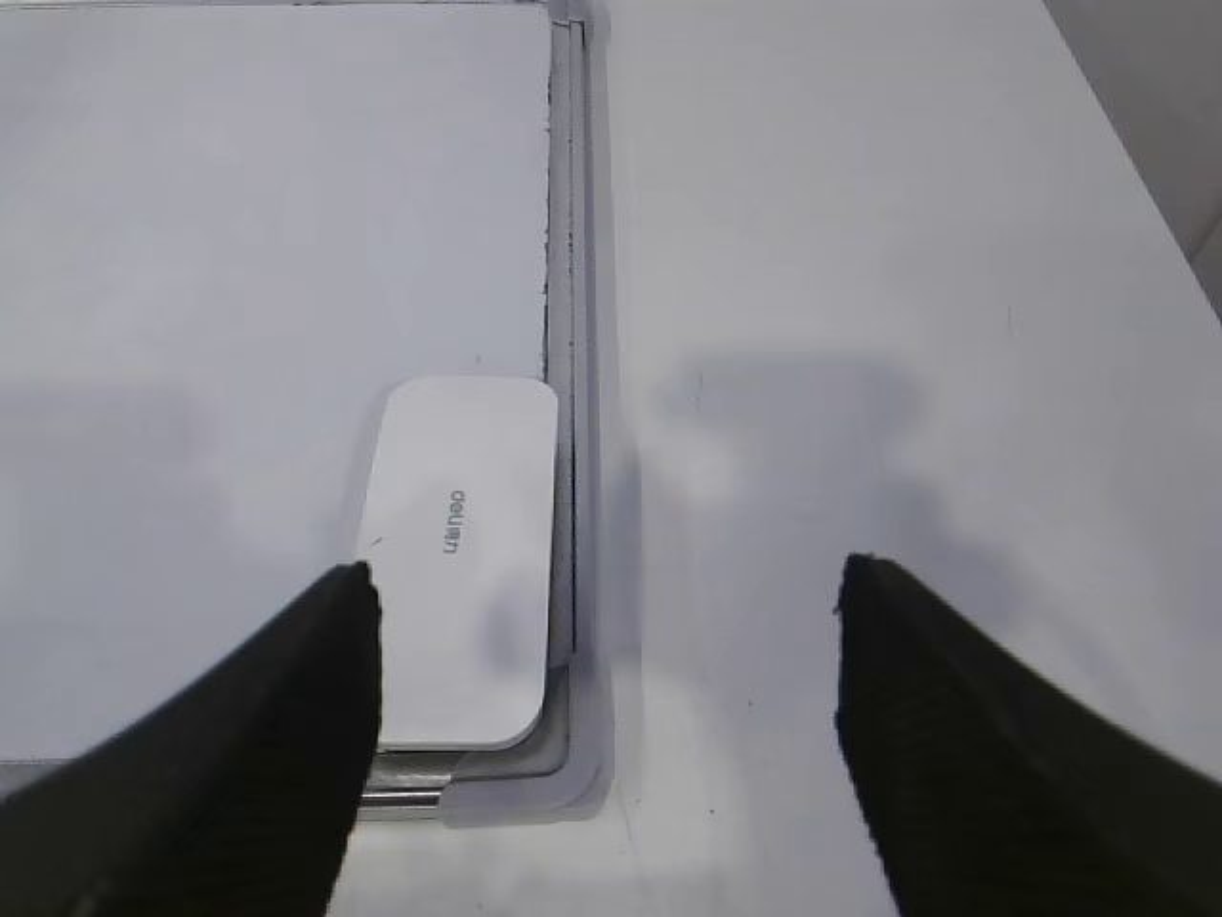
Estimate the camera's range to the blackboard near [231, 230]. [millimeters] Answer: 422 mm
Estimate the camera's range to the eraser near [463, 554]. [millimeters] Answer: 287 mm
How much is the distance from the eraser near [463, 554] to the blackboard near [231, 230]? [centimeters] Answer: 22.4 cm
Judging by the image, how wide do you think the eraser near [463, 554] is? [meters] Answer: 0.056 m
